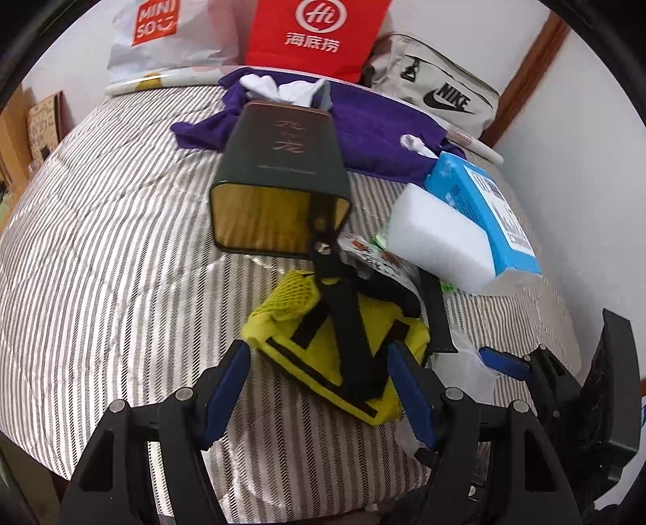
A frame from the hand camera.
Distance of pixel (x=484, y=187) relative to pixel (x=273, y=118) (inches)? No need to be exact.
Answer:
~9 inches
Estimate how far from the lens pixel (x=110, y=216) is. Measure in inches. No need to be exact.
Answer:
~6 inches
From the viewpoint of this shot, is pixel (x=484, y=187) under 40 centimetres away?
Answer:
yes
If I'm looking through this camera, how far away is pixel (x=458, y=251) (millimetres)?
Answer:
~142 millimetres
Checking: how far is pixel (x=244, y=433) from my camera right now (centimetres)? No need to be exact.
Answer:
~11 centimetres
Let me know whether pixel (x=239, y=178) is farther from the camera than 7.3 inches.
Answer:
no
